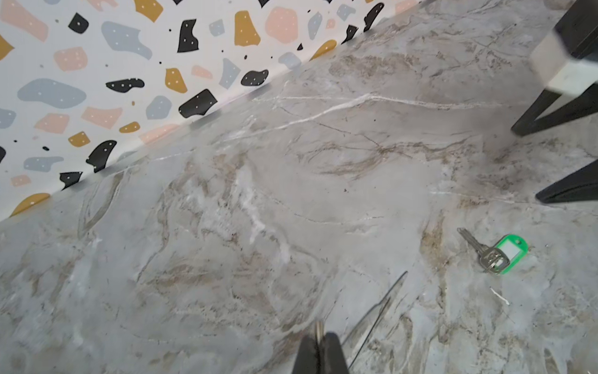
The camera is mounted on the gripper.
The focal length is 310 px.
Question: Does the spot at (66, 271) fall at a range of less than 180 mm from the camera? Yes or no?
Answer: No.

Question: Does the spot at (424, 116) fall at a range of less than 200 mm from the camera? Yes or no?
Answer: No.

Question: Does the spot at (450, 278) fall at a range of less than 400 mm from the camera? Yes or no?
Answer: Yes.

Question: Does the spot at (390, 3) fall at a range of less than 1400 mm from the camera? Yes or no?
Answer: Yes.

Question: Does the spot at (118, 186) fall at a range of less than 540 mm from the camera? Yes or no?
Answer: Yes.

